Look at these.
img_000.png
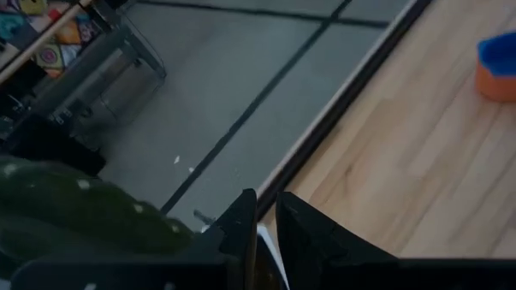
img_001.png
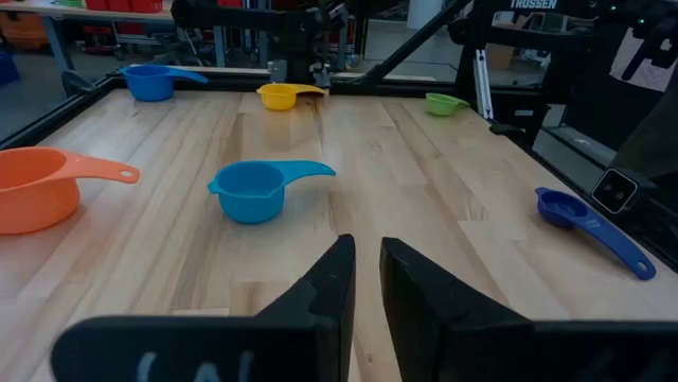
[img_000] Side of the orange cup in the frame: right.
